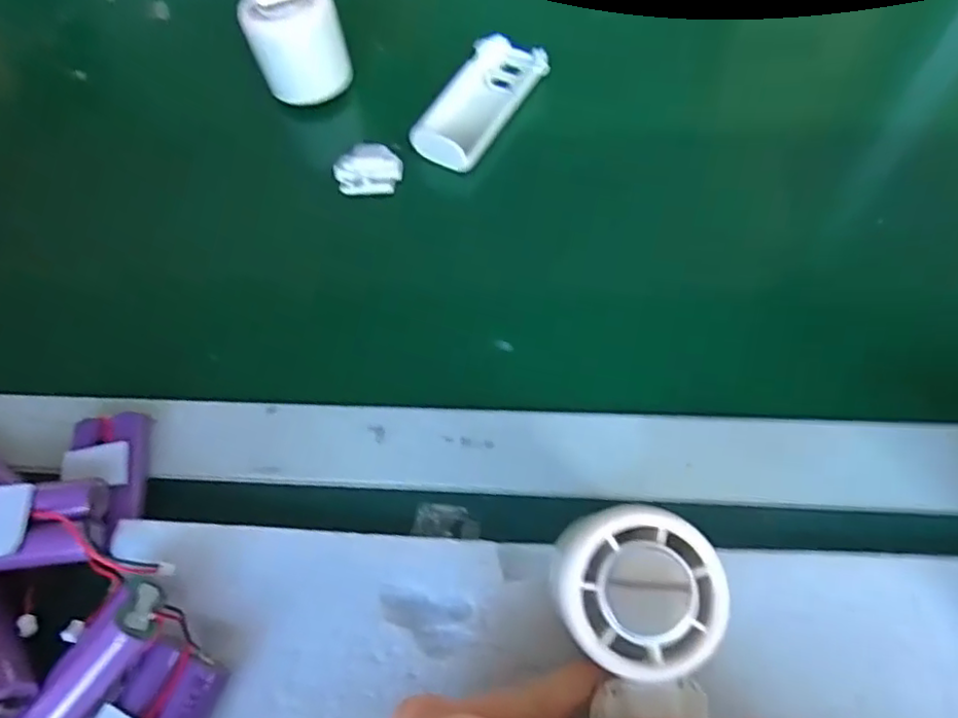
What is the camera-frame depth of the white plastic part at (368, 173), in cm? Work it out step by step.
Edge pixels: (332, 169), (403, 169)
True size across the view ≈ 4.4 cm
Size in pixels = 403 − 332 = 71 px
Focal length ≈ 640 px
Depth = focal length × true size / size in pixels = 640 × 4.4 / 71 = 39.7 cm
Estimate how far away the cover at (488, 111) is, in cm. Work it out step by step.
Edge pixels: (535, 47), (442, 167)
True size across the view ≈ 9.7 cm
Size in pixels = √((535 − 442)² + (167 − 47)²) = 152 px
Depth = focal length × true size / size in pixels = 640 × 9.7 / 152 = 40.8 cm
